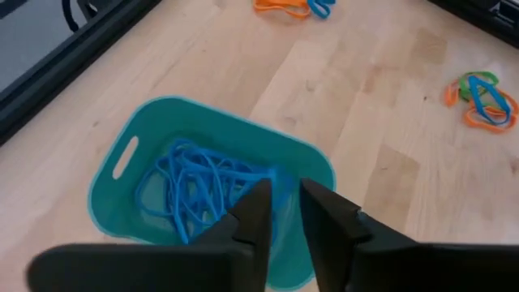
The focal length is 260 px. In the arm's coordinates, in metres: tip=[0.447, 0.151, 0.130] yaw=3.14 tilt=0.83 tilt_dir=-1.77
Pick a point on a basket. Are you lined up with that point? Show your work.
Basket: at (130, 146)
Spot straight below the gripper: (242, 236)
Offset right in the picture ≈ -0.093 m
Offset up in the picture ≈ 0.058 m
Picture right, in the arm's axes = (cos(yaw), sin(yaw)) = (cos(3.14), sin(3.14)) = (-1.000, 0.002)
Picture up, in the arm's axes = (-sin(yaw), cos(yaw)) = (-0.002, -1.000)
Move = offset right · picture right + offset up · picture up = -0.093 · (-1.000, 0.002) + 0.058 · (-0.002, -1.000) = (0.093, -0.058) m
Target = tip + move = (0.447, 0.151) + (0.093, -0.058) = (0.540, 0.093) m
Distance to move = √(0.093² + (-0.058)²) = 0.110 m
Lined up (within 0.02 m)? 0.110 ≥ 0.02, so no
